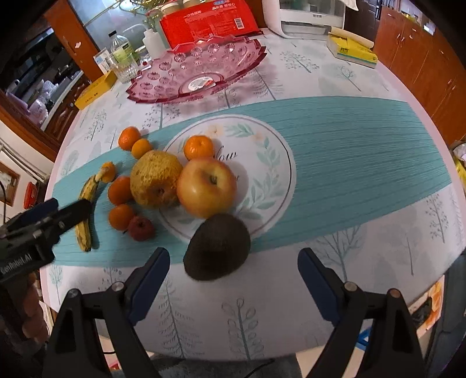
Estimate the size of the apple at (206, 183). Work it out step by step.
Physical size ≈ 6.2 cm
Opposite edges: (206, 157), (206, 218)
Size in pixels = 218 − 157 = 61 px
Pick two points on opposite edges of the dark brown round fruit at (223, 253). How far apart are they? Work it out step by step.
Physical size ≈ 5.2 cm
Opposite edges: (193, 235), (241, 264)
Size in pixels = √((241 − 193)² + (264 − 235)²) = 56 px
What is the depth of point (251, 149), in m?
0.236
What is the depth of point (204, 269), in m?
0.153
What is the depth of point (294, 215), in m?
0.198
